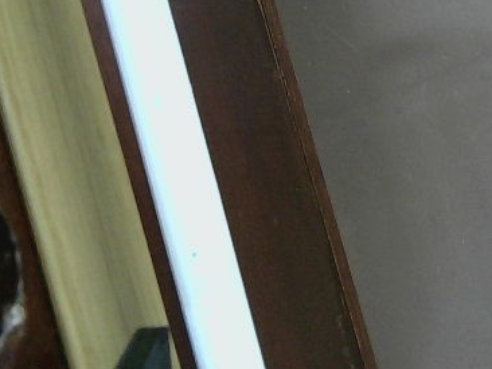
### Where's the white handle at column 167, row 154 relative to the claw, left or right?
Hmm, left.

